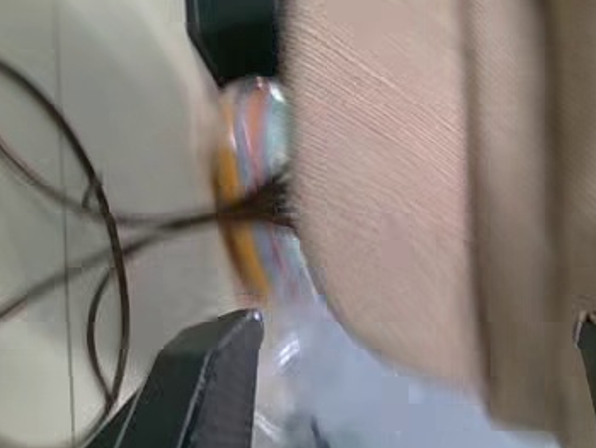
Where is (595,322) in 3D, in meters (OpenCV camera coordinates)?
(0.044, 0.015, 0.097)

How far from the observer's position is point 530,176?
145mm

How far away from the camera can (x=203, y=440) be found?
0.225ft

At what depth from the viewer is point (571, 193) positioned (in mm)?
137

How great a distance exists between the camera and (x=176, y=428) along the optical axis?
67 millimetres

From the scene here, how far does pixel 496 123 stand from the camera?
0.15 m

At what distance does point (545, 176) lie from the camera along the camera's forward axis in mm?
144

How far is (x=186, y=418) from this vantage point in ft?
0.22

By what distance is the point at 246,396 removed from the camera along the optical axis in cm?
8.8

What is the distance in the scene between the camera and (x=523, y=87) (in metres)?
0.15
